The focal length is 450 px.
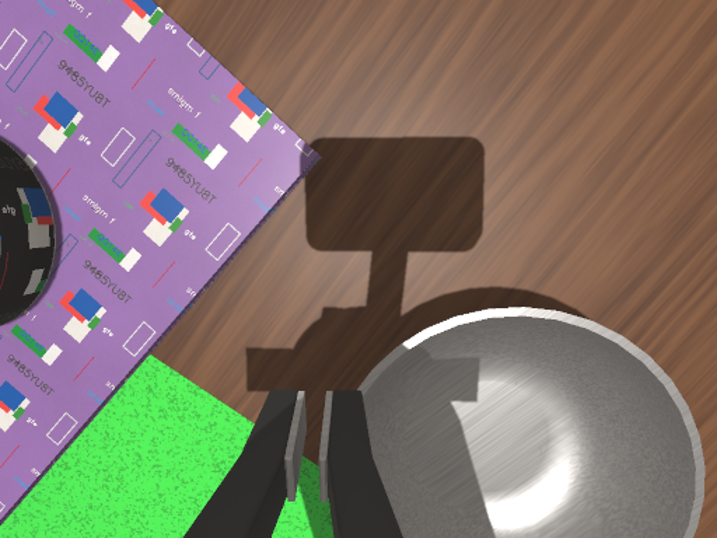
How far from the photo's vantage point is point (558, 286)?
18.4 centimetres

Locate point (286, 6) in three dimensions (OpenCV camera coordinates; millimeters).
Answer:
(-28, -103, 176)

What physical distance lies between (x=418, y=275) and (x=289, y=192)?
63mm

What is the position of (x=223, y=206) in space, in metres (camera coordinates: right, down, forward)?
(-0.054, -0.025, 0.177)

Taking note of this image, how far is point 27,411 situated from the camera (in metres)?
0.19

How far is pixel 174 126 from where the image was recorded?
0.17 m

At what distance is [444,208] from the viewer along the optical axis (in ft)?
0.60

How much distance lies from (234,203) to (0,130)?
98 millimetres

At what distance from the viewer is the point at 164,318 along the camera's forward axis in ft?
0.61

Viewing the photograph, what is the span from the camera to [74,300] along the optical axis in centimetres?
18.6

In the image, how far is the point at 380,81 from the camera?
0.18 metres

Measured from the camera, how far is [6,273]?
15.8 cm

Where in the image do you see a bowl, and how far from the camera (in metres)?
(532,432), 0.188 metres

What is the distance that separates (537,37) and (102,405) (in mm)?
240

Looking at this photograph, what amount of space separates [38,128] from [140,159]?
43mm
